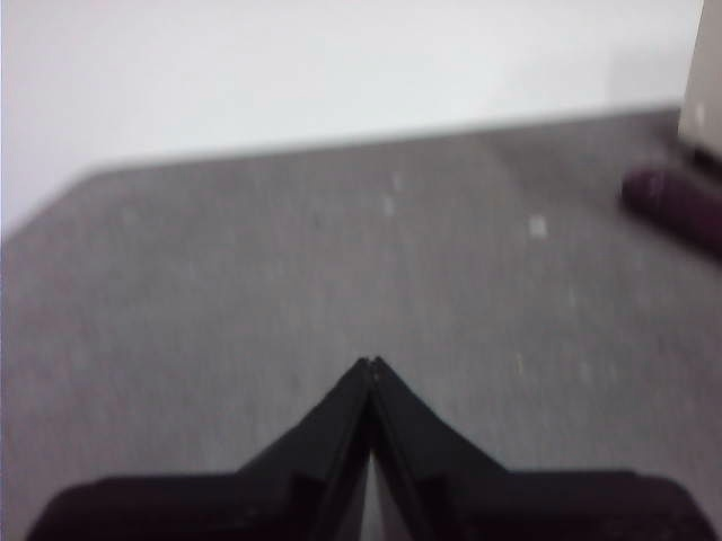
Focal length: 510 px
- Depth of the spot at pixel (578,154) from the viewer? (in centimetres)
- Approx. 60.2cm
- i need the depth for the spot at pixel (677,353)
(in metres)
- Approx. 0.306m
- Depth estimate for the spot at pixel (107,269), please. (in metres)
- Approx. 0.467m
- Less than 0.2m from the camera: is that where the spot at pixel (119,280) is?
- No
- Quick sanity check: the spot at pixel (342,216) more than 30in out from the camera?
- No
